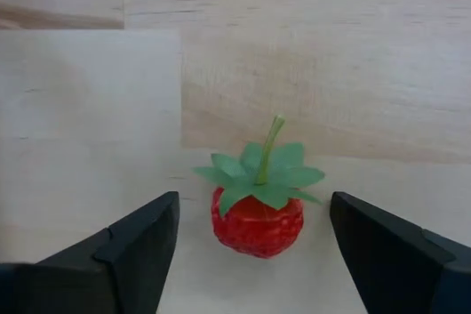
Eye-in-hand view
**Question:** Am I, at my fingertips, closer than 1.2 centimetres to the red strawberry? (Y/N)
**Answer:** N.

